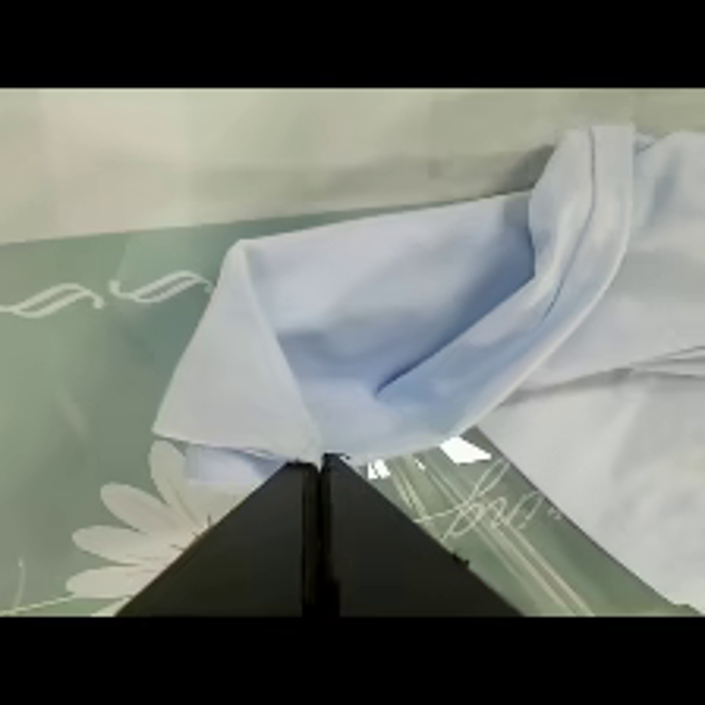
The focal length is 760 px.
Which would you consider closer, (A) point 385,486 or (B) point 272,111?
(B) point 272,111

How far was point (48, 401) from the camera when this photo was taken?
0.806 ft

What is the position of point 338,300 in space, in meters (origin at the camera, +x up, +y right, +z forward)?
(0.022, 0.003, 0.254)

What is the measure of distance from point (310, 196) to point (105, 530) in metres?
0.139

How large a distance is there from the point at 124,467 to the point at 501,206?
0.160m

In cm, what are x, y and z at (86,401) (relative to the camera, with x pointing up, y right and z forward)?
(-1.2, -8.0, 25.0)

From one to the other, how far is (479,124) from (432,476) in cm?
13.9

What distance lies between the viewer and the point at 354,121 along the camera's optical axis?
242 mm

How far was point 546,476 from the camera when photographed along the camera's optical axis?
328 mm

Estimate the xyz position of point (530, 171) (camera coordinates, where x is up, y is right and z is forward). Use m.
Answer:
(0.069, 0.072, 0.271)

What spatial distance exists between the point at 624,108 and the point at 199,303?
168 mm

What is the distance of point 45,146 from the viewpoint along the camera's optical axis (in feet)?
0.706

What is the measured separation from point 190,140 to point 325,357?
8.5 centimetres

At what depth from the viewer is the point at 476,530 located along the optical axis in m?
0.331

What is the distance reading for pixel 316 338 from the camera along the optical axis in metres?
0.259

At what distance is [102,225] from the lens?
0.229 m

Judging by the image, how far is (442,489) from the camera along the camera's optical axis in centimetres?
31.6

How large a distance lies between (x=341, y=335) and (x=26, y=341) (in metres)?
0.102

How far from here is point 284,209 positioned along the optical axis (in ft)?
0.807

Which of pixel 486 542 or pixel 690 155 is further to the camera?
pixel 486 542
